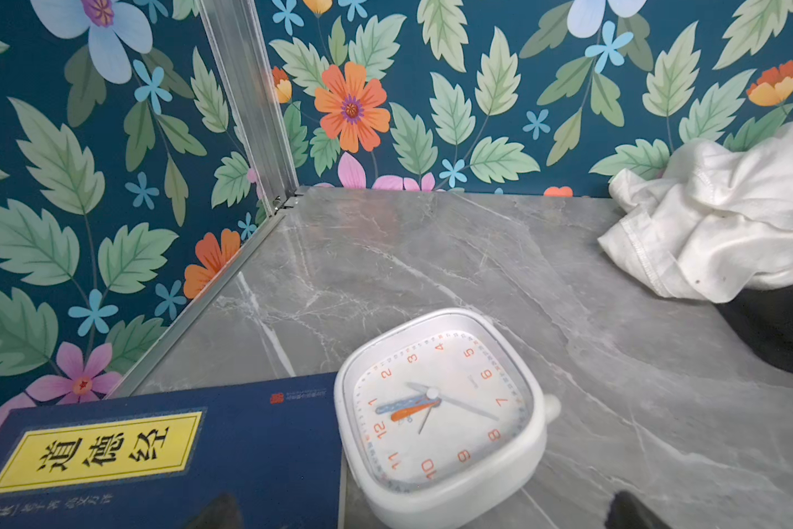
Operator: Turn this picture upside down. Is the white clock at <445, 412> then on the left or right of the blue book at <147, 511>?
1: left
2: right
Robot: 1
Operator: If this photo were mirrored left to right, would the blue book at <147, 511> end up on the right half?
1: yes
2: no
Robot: 1
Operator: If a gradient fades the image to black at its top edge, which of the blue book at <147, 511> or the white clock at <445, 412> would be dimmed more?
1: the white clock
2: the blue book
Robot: 1
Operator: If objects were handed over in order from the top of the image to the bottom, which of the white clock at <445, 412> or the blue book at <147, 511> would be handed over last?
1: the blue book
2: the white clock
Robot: 1
